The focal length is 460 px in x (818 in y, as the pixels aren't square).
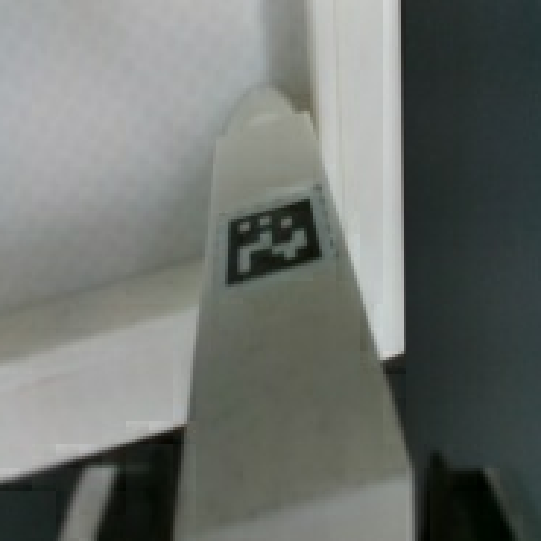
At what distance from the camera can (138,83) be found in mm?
176

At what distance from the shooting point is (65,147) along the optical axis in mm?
179

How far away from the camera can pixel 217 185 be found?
134mm

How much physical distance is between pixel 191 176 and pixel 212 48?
0.030 metres

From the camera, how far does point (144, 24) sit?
0.171 m

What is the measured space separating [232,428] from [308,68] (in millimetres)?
122

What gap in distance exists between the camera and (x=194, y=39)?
0.174m

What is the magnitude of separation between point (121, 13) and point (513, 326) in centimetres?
18.7

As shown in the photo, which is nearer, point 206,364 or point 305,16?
point 206,364

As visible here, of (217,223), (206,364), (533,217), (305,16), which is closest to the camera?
(206,364)

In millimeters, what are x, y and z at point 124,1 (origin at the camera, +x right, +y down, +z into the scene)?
(-54, -56, 169)

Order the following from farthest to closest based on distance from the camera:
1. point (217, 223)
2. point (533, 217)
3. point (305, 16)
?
point (533, 217) > point (305, 16) > point (217, 223)

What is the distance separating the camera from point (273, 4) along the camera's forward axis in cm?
17.3

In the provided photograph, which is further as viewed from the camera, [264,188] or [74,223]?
[74,223]

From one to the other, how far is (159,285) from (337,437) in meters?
0.128

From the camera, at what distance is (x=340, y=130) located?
161 millimetres

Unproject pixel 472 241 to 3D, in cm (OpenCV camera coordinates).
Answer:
(8.9, -0.7, 20.4)

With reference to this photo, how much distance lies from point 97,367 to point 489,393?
177 mm

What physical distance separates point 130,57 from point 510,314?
17.8cm

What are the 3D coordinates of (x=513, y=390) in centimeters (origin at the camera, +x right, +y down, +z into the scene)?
(11.7, 3.2, 22.4)

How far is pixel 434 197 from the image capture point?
0.198m

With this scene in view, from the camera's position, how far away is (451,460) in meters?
0.230
